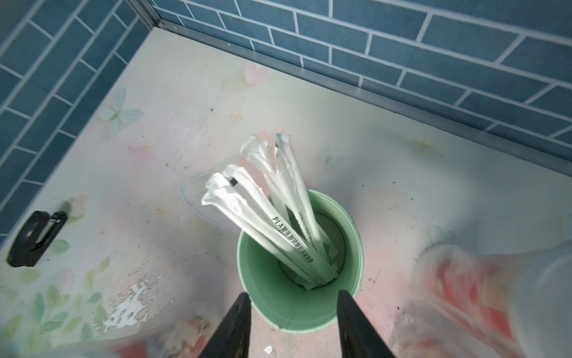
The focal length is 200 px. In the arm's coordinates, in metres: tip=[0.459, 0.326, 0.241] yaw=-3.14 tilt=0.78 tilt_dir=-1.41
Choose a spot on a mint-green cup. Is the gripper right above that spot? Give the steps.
Mint-green cup: at (298, 318)
Spot straight below the gripper: (309, 272)
Offset right in the image ≈ -0.005 m
Offset up in the image ≈ -0.029 m
Image right, in the arm's axes = (cos(yaw), sin(yaw)) = (cos(-3.14), sin(-3.14)) = (-1.000, -0.002)
Image up, in the arm's axes = (-sin(yaw), cos(yaw)) = (0.002, -1.000)
Move = offset right × image right + offset up × image up = -0.005 × (-1.000, -0.002) + (-0.029) × (0.002, -1.000) = (0.005, 0.029) m
Target = tip + move = (0.459, 0.326) + (0.005, 0.029) = (0.464, 0.355) m
Distance to move = √(0.005² + 0.029²) = 0.029 m
Lined up (within 0.02 m)? 0.029 ≥ 0.02, so no
